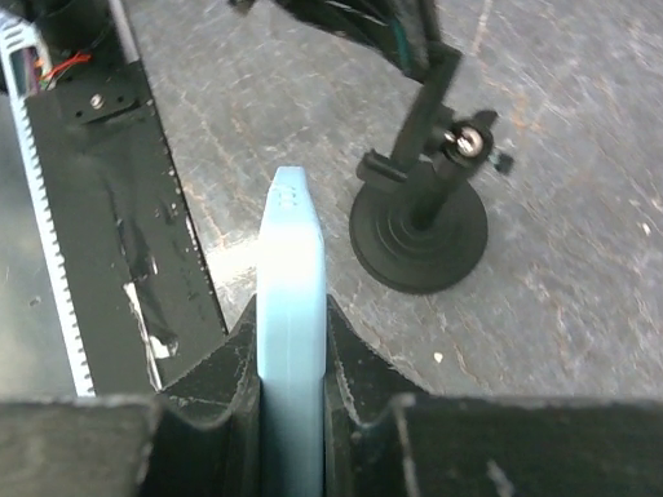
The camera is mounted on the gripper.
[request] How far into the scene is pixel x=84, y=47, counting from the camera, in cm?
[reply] 45.3
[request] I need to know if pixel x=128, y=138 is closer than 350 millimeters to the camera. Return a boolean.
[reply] false
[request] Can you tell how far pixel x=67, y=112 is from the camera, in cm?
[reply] 44.7
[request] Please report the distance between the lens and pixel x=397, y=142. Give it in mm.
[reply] 251
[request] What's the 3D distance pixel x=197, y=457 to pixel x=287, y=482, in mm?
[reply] 46
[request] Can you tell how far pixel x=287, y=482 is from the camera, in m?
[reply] 0.086
